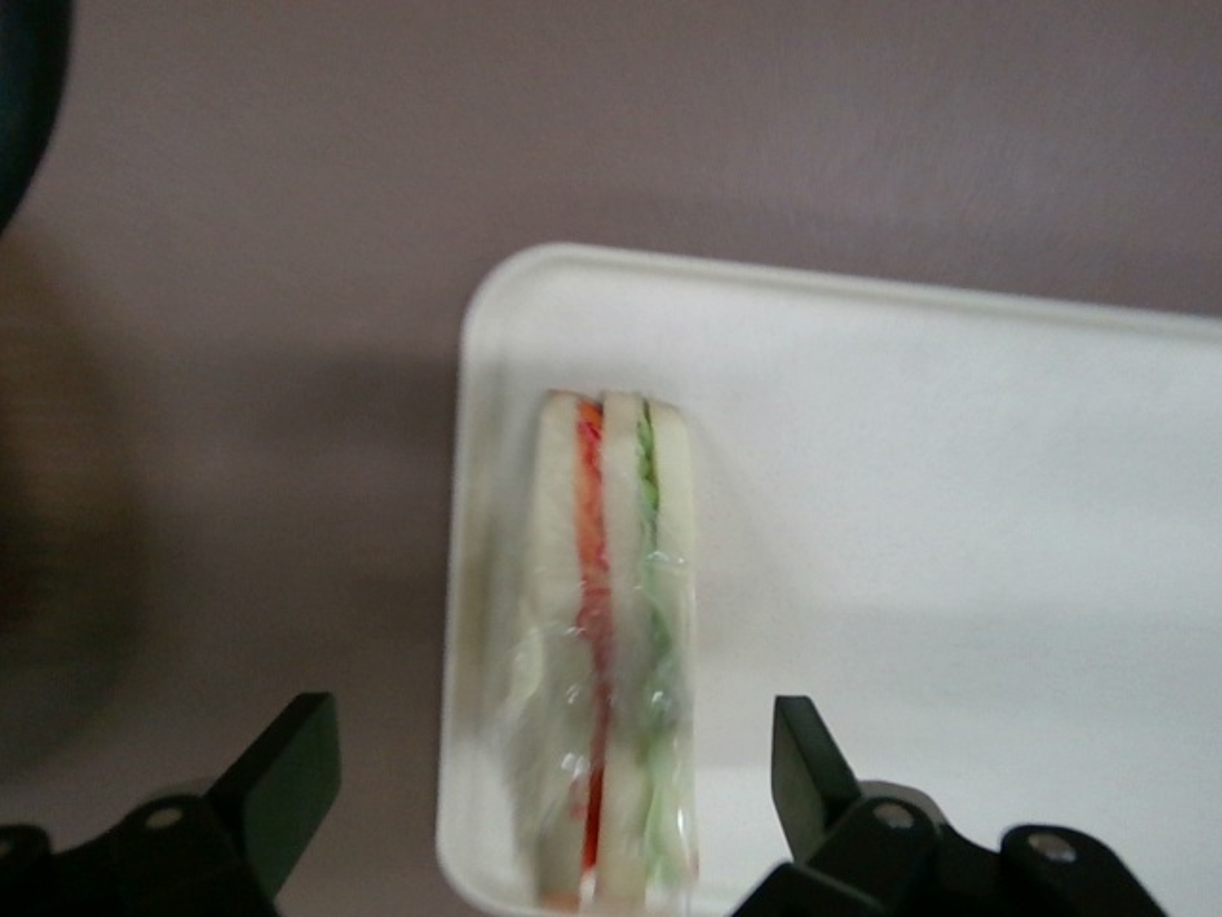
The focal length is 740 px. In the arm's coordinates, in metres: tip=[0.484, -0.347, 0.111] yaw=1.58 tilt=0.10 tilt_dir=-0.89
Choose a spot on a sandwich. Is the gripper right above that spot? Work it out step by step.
Sandwich: pixel (611, 652)
Spot straight below the gripper: (583, 621)
Gap right in the image: about 0.009 m
Gap up in the image: about -0.007 m
Image right, in the arm's axes = (cos(yaw), sin(yaw)) = (cos(1.58), sin(1.58)) = (-0.009, 1.000)
Image up, in the arm's axes = (-sin(yaw), cos(yaw)) = (-1.000, -0.009)
Move = gap right * image right + gap up * image up = 0.009 * (-0.009, 1.000) + (-0.007) * (-1.000, -0.009) = (0.007, 0.009) m
New position = tip + move = (0.484, -0.347) + (0.007, 0.009) = (0.491, -0.338) m
Length of the move = sqrt(0.007^2 + 0.009^2) = 0.011 m
Lined up (within 0.02 m)? 0.011 < 0.02, so yes
